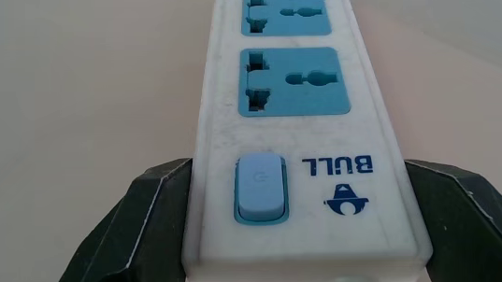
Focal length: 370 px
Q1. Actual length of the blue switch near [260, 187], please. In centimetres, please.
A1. 1.7 cm

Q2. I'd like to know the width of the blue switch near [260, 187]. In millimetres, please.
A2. 12 mm

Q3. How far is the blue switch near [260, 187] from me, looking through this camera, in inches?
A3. 3.3 in

